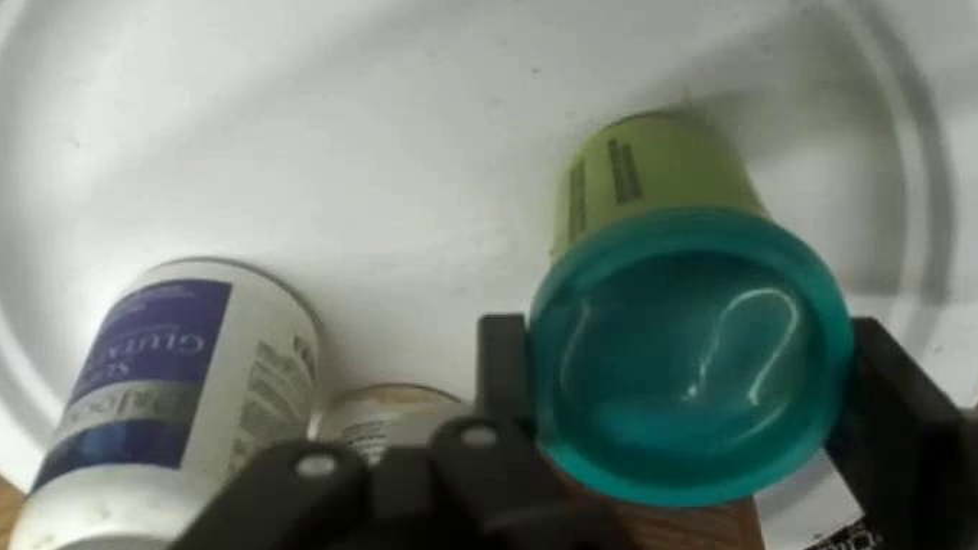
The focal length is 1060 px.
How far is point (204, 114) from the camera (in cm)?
19.8
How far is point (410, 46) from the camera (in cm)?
18.9
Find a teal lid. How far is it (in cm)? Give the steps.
Pixel: (695, 354)
Endpoints: (691, 208), (691, 504)
Span in pixels = 504 - 208 = 296 px
Physical span ≈ 4.6 cm
Distance = focal length * physical span / span in pixels = 1060 * 4.6 / 296 = 16.5 cm
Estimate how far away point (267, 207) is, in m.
0.211
